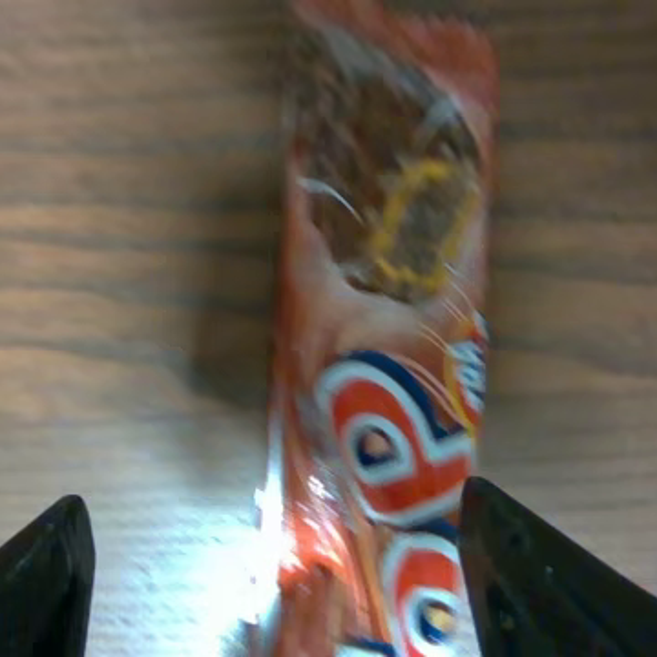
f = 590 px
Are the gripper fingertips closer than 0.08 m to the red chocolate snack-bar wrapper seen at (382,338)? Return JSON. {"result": true}
